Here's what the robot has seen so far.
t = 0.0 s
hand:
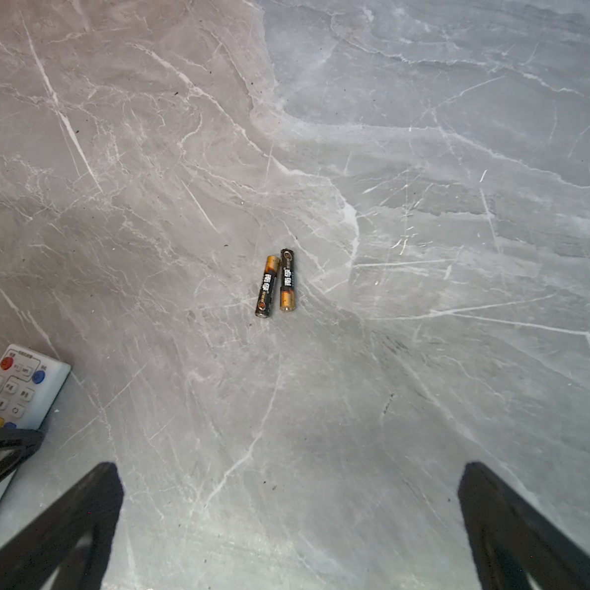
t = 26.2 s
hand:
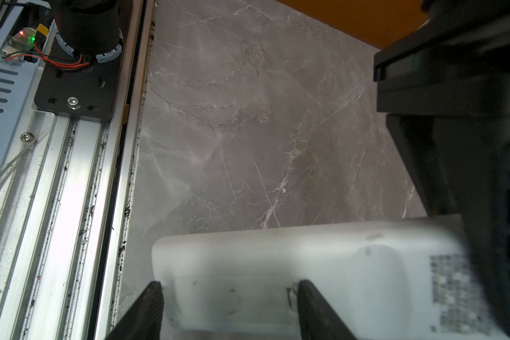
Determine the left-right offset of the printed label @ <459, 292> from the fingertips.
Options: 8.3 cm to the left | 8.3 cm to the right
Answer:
8.3 cm to the right
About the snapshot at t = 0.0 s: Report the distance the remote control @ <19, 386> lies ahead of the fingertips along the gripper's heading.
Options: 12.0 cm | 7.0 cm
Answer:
12.0 cm
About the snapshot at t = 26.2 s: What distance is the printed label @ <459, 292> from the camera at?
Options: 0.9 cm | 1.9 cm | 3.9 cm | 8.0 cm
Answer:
8.0 cm
